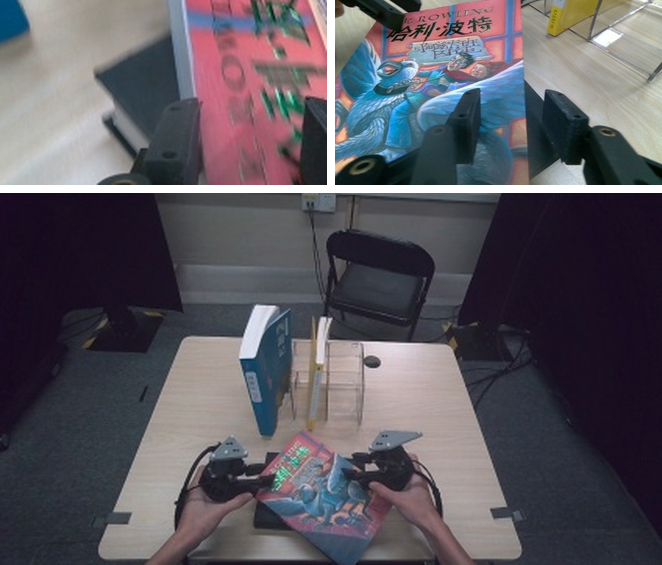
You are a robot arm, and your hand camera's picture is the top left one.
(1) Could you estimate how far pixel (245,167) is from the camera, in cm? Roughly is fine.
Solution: Approx. 9 centimetres.
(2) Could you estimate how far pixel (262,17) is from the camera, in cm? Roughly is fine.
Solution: Approx. 14 centimetres.
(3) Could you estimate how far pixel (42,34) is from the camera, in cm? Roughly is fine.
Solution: Approx. 20 centimetres.
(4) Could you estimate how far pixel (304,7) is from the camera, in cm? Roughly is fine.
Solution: Approx. 14 centimetres.
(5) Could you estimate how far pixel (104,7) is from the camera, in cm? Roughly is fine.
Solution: Approx. 21 centimetres.
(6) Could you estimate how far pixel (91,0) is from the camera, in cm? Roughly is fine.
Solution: Approx. 21 centimetres.
